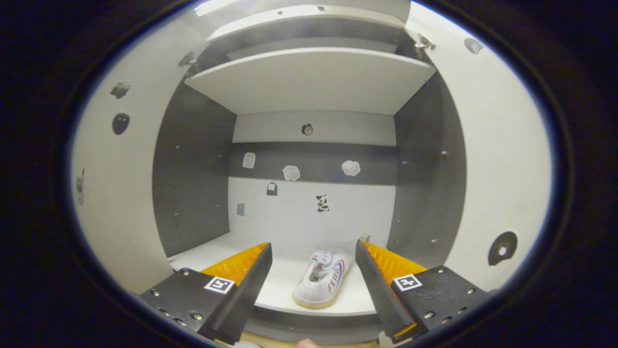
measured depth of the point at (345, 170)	415 millimetres
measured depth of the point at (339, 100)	365 millimetres
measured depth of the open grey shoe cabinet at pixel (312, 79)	281 millimetres
